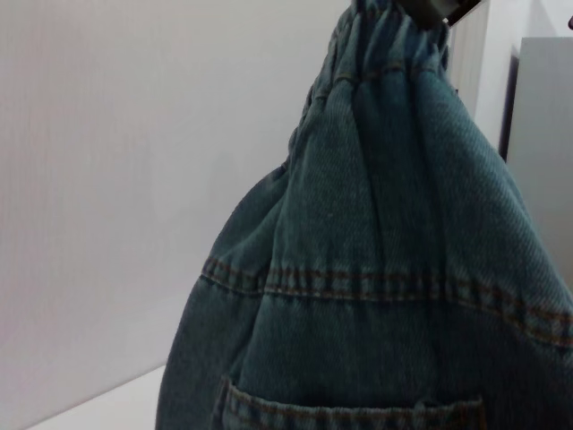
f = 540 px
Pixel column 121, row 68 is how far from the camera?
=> In camera coordinates, pixel column 121, row 68 has a depth of 16.3 inches.
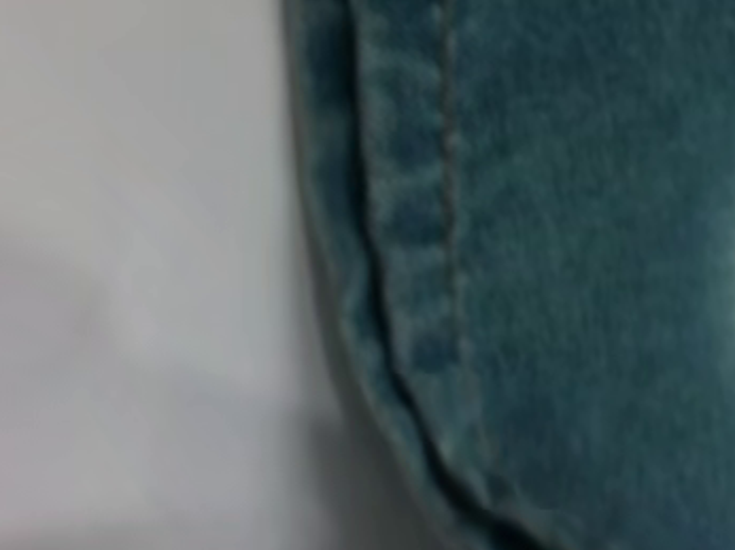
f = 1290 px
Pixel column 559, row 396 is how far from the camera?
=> In camera coordinates, pixel column 559, row 396 has a depth of 8.1 inches.
